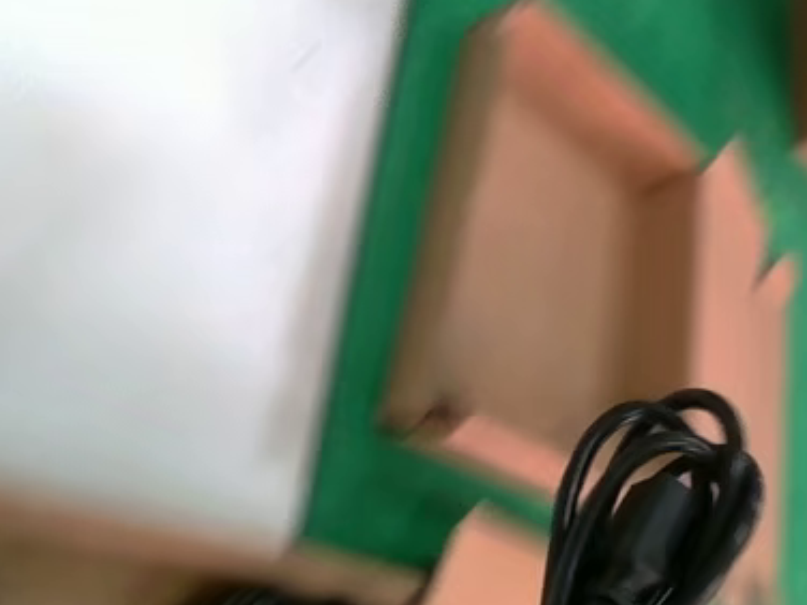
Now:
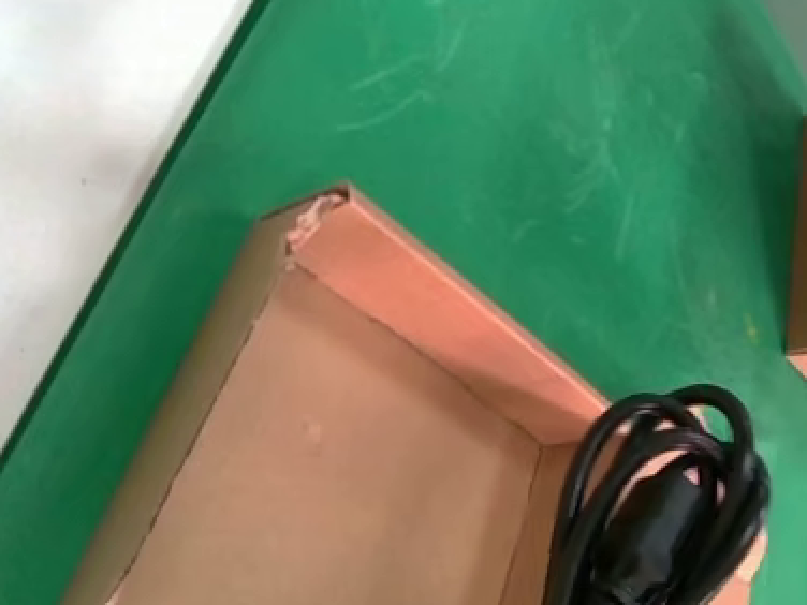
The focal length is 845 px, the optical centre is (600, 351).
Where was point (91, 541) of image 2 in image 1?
[418, 204]
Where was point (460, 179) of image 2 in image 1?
[560, 7]
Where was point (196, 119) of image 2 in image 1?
out of view
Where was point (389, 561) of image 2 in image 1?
[560, 246]
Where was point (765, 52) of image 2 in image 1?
out of view
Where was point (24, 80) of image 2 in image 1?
out of view
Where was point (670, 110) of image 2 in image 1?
out of view
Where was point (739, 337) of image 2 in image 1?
[757, 133]
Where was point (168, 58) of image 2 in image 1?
out of view
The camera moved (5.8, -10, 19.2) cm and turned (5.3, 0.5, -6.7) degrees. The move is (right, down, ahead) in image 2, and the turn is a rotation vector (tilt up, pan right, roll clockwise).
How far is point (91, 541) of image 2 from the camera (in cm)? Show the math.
Same point in image 1: (418, 204)
Lens distortion: small
With the camera's turn undone = (418, 204) rotated by (-5.3, -0.5, 6.7) degrees = (426, 263)
Disparity in x = 426 - 91 = 335 px
Pixels from centre = 426 - 600 = -174 px
Depth = (focal length · move right - pixels from centre · move ahead) / disparity = (845 · 5.8 - (-174) · 19.2) / 335 = (4901 - (-3340.8)) / 335 = 8241.8 / 335 = 24.6 cm
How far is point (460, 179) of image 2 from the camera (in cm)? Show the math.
Same point in image 1: (560, 7)
Lens distortion: small
With the camera's turn undone = (560, 7) rotated by (-5.3, -0.5, 6.7) degrees = (589, 92)
Disparity in x = 589 - 460 = 129 px
Pixels from centre = 589 - 600 = -11 px
Depth = (focal length · move right - pixels from centre · move ahead) / disparity = (845 · 5.8 - (-11) · 19.2) / 129 = (4901 - (-211.2)) / 129 = 5112.2 / 129 = 39.6 cm
